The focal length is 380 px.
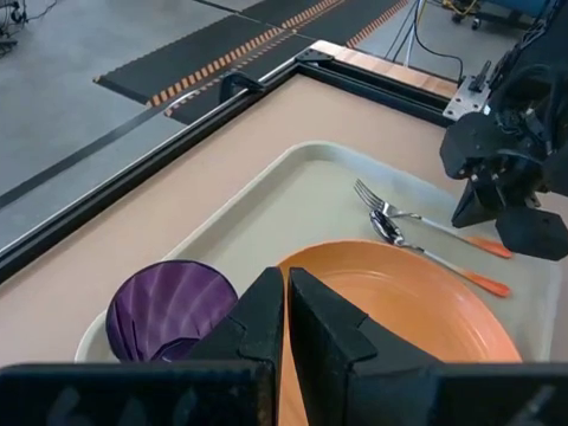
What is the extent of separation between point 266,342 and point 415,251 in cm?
48.3

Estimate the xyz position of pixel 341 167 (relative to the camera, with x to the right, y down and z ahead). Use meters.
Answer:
(0.090, -0.073, 0.625)

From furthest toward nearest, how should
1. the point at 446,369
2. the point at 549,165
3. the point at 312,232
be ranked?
1. the point at 312,232
2. the point at 549,165
3. the point at 446,369

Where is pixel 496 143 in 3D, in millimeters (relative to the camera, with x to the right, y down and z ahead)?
(205, -67, 390)

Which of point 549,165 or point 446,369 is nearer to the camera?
point 446,369

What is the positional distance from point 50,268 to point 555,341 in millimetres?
577

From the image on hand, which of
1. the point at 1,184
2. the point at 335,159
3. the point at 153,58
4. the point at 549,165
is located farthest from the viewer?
the point at 153,58

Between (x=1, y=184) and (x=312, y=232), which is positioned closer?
(x=312, y=232)

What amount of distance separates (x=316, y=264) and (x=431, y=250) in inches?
7.33

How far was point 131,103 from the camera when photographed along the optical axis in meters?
2.173

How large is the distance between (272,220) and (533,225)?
0.285 m

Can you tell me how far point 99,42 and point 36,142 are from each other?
1.230 metres

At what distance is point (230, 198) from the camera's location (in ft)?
1.771

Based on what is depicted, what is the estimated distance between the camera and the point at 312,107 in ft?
2.509

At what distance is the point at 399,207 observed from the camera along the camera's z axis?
58.1cm

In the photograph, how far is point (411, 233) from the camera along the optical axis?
0.543m

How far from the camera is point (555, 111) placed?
0.345 m

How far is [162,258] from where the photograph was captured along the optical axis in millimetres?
419

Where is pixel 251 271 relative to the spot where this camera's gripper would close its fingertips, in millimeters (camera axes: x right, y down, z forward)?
(-40, 49, 339)

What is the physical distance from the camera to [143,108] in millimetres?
2150

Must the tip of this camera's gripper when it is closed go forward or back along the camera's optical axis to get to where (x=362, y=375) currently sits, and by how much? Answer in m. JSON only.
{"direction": "back", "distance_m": 0.055}

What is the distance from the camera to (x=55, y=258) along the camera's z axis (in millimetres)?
418

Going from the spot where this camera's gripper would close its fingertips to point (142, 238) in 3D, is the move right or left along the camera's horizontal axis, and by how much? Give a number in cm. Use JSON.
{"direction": "left", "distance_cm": 17.6}

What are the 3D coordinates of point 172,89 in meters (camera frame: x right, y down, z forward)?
(-0.695, -0.764, 2.320)

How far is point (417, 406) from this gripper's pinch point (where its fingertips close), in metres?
0.070

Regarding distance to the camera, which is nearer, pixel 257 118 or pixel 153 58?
pixel 257 118

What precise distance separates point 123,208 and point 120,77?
86.65 inches
